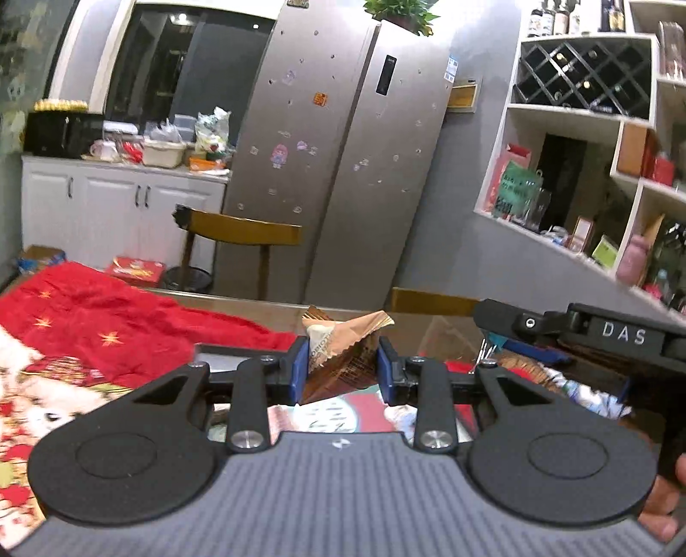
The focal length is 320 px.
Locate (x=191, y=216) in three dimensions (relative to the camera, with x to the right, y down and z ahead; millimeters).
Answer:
(-531, -185, 1024)

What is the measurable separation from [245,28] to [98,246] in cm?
166.2

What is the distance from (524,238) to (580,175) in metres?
0.43

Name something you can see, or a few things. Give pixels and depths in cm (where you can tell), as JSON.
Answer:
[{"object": "black box", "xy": [240, 351]}, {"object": "red blanket", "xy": [107, 325], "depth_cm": 37.4}, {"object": "crinkled brown snack wrapper", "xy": [343, 347], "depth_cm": 13.5}, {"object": "steel fridge", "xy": [343, 171], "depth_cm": 142.4}]

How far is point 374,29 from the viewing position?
117.5 cm

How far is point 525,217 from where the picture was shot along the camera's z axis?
1182 mm

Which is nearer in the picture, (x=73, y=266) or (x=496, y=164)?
(x=73, y=266)

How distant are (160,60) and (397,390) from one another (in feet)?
7.90

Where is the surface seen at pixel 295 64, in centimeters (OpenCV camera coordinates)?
(-20.5, -87.1, 115.4)

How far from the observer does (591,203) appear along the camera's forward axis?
99.1cm

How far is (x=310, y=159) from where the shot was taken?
4.446ft

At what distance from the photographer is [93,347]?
1.061ft

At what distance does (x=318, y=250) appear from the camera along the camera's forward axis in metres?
1.54

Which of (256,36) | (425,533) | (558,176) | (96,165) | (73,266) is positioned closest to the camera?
(425,533)

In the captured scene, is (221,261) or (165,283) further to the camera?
(165,283)

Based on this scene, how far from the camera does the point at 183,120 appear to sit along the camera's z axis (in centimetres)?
163.3

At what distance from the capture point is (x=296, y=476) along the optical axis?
0.05 metres

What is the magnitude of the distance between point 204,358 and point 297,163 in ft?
3.73
